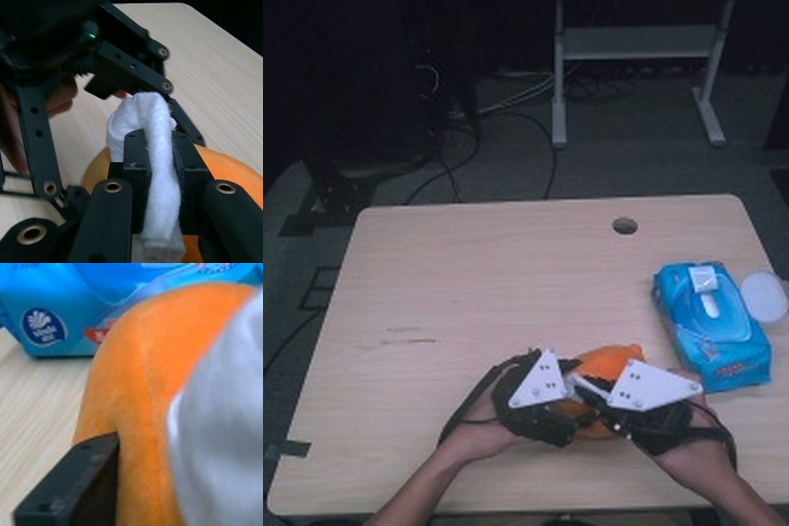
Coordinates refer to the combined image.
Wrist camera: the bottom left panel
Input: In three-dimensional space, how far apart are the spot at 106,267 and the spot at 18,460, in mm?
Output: Approximately 132 mm.
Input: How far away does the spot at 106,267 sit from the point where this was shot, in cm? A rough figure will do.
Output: Estimated at 29 cm.
